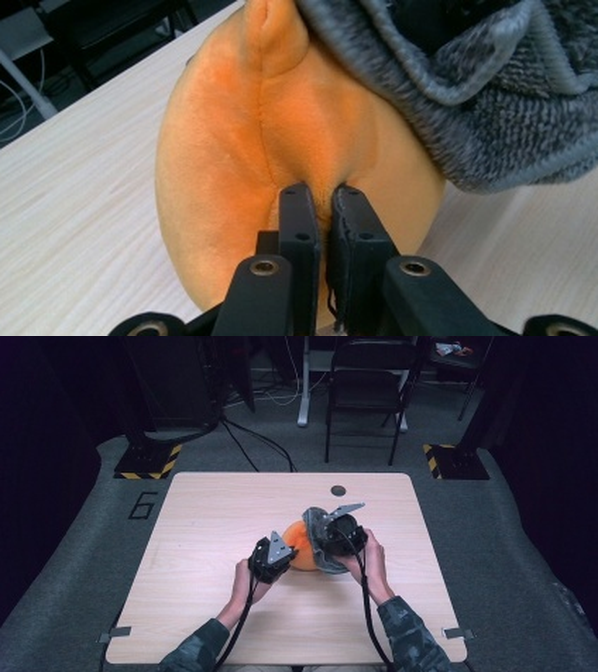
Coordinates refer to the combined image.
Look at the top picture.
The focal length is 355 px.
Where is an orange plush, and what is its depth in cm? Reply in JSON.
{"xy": [220, 163], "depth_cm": 10.9}
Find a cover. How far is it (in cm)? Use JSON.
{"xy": [471, 98], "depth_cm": 11.9}
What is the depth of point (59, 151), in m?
0.329
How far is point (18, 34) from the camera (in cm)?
142.9
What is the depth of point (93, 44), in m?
1.112
